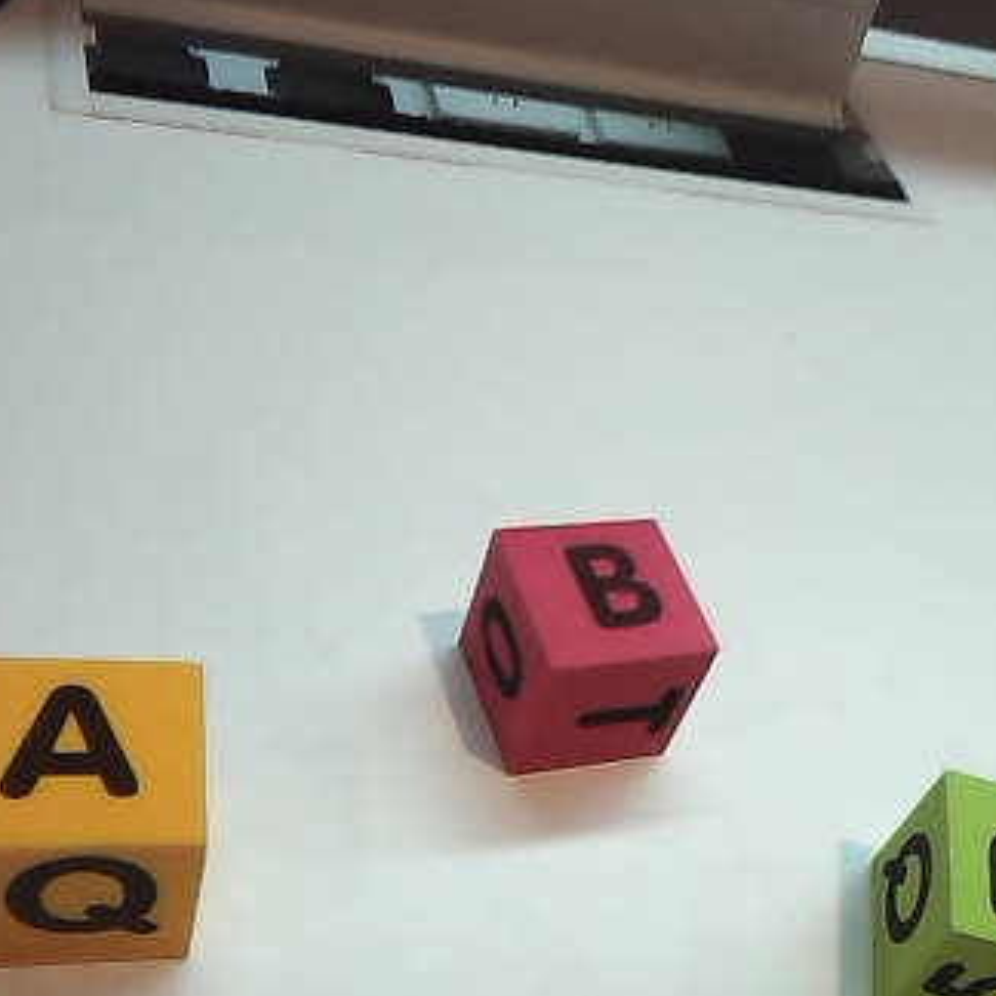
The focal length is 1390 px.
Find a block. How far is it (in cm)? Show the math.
Location: (78, 757)
Opposite edges: (73, 662), (73, 960)
Span in the image = 960 - 662 = 298 px
True span ≈ 6.8 cm
Distance from the camera = focal length · true span / span in the image = 1390 · 6.8 / 298 = 31.7 cm
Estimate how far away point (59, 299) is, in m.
0.460
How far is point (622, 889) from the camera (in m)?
0.383
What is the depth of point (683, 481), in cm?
50.3
